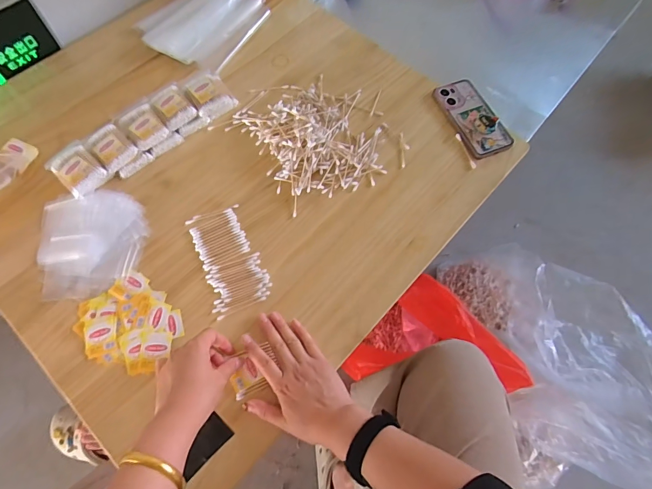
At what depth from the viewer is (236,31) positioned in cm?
71.3

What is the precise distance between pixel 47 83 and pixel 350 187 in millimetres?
588

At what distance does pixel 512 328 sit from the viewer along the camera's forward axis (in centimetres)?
94.6

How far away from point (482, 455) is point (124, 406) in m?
0.447

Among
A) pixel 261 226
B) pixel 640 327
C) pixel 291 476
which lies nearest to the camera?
pixel 261 226

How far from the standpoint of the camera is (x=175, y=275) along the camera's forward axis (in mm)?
547

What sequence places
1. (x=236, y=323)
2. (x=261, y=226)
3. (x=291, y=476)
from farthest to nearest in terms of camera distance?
(x=291, y=476)
(x=261, y=226)
(x=236, y=323)

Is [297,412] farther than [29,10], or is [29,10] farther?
[29,10]

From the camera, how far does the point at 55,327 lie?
1.694ft

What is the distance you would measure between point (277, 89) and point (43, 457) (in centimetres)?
100.4

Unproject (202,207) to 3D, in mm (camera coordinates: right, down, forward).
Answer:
(-195, -58, 590)

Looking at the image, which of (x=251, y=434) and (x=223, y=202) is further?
(x=223, y=202)

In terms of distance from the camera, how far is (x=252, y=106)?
665 millimetres

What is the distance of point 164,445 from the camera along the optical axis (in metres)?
0.351

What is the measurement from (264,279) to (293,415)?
0.623 ft

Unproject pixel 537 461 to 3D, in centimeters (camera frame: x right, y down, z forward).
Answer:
(43.9, 45.0, 77.6)

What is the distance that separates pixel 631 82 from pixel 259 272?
1.530m

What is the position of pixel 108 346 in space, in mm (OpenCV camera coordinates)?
(-295, 138, 507)

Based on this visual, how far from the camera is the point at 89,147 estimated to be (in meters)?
0.591

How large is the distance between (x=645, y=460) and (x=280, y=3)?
1043 millimetres

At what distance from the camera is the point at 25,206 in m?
0.597

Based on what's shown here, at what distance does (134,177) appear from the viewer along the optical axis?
597mm

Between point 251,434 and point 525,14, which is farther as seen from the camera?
point 525,14
